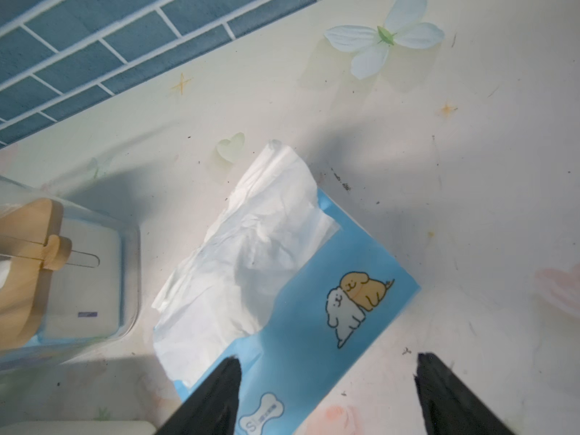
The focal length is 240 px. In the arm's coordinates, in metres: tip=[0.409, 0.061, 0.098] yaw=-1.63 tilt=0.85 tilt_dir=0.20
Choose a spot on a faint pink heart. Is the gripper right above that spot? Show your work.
Faint pink heart: pixel (571, 291)
Going straight down, the gripper lands at: (332, 359)
Offset right in the picture ≈ 0.132 m
Offset up in the picture ≈ 0.032 m
Picture right, in the arm's axes = (cos(yaw), sin(yaw)) = (cos(-1.63), sin(-1.63)) = (-0.059, -0.998)
Picture up, in the arm's axes = (-sin(yaw), cos(yaw)) = (0.998, -0.059)
Move = offset right · picture right + offset up · picture up = 0.132 · (-0.059, -0.998) + 0.032 · (0.998, -0.059) = (0.024, -0.134) m
Goal = tip + move = (0.409, 0.061) + (0.024, -0.134) = (0.433, -0.073) m
Distance to move = √(0.024² + (-0.134)²) = 0.136 m
Lined up (within 0.02 m)? 0.136 ≥ 0.02, so no
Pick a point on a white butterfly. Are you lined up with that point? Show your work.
White butterfly: pixel (383, 36)
Going straight down, the gripper lands at: (332, 359)
Offset right in the picture ≈ 0.038 m
Offset up in the picture ≈ 0.275 m
Picture right, in the arm's axes = (cos(yaw), sin(yaw)) = (cos(-1.63), sin(-1.63)) = (-0.059, -0.998)
Picture up, in the arm's axes = (-sin(yaw), cos(yaw)) = (0.998, -0.059)
Move = offset right · picture right + offset up · picture up = 0.038 · (-0.059, -0.998) + 0.275 · (0.998, -0.059) = (0.272, -0.054) m
Goal = tip + move = (0.409, 0.061) + (0.272, -0.054) = (0.681, 0.007) m
Distance to move = √(0.272² + (-0.054)²) = 0.277 m
Lined up (within 0.02 m)? 0.277 ≥ 0.02, so no
